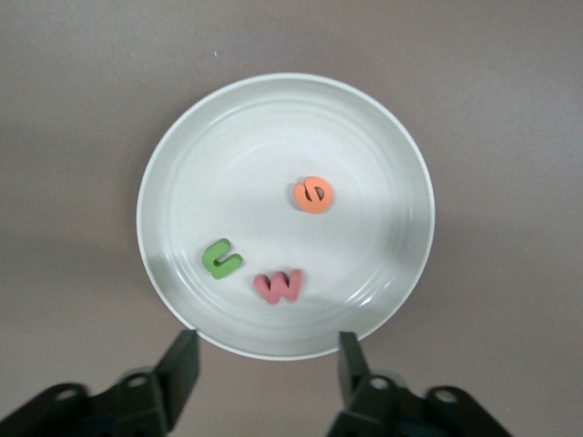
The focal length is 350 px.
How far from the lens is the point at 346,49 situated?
0.766 ft

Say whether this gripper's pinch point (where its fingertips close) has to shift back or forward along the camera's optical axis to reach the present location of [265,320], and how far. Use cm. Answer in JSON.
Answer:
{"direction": "forward", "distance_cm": 10.9}

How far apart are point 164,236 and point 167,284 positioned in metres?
0.035

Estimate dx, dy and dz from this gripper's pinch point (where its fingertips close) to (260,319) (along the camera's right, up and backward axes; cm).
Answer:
(-1.5, -1.7, -10.8)

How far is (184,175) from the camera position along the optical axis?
23.5cm

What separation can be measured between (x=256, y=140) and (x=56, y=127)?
13.3 cm

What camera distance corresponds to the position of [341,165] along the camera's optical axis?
0.246 meters

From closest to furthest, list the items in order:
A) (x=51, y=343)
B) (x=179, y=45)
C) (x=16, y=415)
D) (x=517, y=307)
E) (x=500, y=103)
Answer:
(x=16, y=415) → (x=179, y=45) → (x=500, y=103) → (x=51, y=343) → (x=517, y=307)

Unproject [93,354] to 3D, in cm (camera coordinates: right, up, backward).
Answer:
(-15.9, -10.7, -27.7)

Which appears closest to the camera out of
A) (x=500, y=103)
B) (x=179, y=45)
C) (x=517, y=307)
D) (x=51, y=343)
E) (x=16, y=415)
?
(x=16, y=415)

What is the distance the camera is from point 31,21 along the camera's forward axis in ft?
0.703

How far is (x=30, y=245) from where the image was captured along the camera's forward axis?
0.250 meters

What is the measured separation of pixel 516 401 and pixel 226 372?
0.267 metres

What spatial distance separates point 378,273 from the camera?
10.43 inches

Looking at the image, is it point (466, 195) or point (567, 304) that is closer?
point (466, 195)

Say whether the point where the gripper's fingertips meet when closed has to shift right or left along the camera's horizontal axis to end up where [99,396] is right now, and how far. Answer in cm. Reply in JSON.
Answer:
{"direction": "left", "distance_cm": 5.2}

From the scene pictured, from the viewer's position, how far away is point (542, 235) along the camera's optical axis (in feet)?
0.921

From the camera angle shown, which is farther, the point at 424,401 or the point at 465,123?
the point at 465,123

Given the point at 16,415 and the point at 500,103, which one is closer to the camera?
the point at 16,415

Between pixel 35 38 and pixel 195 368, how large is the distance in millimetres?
222

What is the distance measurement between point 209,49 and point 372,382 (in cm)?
21.4

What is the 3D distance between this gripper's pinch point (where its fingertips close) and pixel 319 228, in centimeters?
11.2

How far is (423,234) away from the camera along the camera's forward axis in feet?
0.812

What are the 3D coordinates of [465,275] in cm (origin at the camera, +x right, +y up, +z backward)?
(13.9, -4.5, -28.4)

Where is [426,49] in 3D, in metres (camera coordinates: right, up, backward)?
(0.090, 0.116, -0.237)

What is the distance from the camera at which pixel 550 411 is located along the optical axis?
0.329 meters

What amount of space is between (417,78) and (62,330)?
0.322 metres
